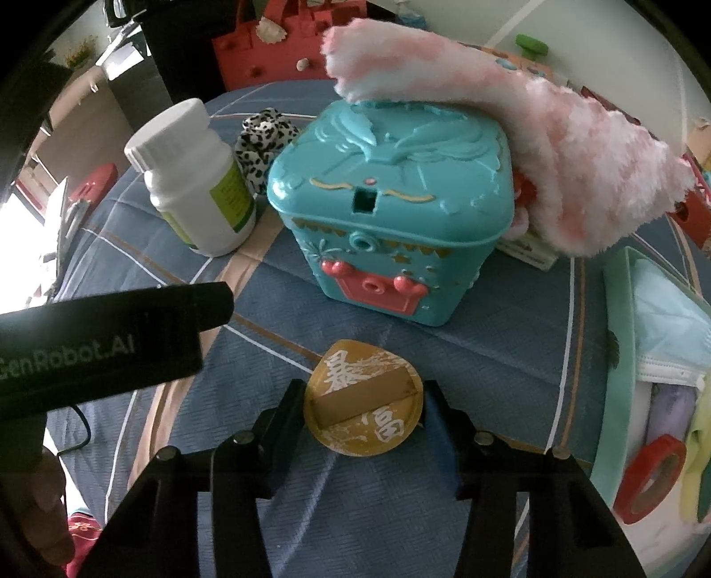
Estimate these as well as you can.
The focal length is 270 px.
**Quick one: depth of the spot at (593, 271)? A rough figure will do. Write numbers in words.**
one hundred thirty-seven millimetres

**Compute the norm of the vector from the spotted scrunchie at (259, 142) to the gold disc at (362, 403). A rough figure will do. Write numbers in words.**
one hundred fifty-five millimetres

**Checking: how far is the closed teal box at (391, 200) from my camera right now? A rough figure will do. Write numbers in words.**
sixty-four millimetres

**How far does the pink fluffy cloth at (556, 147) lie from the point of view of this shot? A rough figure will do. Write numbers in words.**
seventy-five millimetres

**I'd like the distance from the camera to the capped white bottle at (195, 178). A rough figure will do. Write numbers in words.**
one hundred ten millimetres

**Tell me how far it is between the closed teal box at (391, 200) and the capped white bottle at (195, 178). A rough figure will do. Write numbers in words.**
one hundred eleven millimetres

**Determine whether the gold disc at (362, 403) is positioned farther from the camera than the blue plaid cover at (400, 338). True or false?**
false

